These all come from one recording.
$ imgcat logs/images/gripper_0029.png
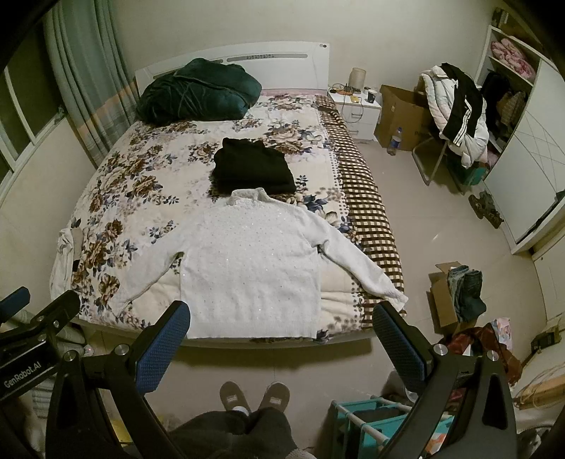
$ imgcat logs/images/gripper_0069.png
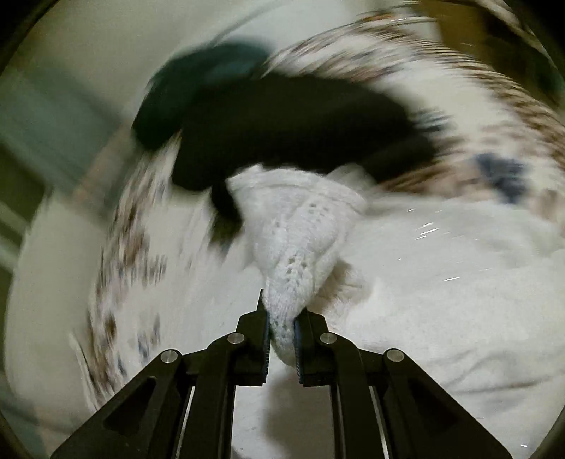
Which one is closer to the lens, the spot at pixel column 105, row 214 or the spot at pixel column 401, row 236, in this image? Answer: The spot at pixel column 401, row 236.
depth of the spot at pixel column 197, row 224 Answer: Approximately 15.0 inches.
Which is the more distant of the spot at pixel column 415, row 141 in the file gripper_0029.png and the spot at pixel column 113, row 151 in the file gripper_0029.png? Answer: The spot at pixel column 415, row 141 in the file gripper_0029.png.
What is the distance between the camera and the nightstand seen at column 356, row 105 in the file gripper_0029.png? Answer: Approximately 59.9 inches.
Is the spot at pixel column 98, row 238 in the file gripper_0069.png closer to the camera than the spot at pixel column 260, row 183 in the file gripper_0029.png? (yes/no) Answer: No.
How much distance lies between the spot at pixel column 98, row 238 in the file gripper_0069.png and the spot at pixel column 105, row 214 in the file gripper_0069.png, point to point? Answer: Approximately 6.2 inches.
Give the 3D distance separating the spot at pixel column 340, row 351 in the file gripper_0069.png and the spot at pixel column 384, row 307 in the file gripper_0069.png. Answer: Approximately 4.8 inches.
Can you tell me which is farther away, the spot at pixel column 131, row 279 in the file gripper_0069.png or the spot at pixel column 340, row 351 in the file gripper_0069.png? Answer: The spot at pixel column 131, row 279 in the file gripper_0069.png.
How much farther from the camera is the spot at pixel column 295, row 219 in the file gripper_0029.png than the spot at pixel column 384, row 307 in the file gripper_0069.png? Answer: 28.1 inches.
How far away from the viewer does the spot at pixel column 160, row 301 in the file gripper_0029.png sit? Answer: Approximately 28.9 inches.
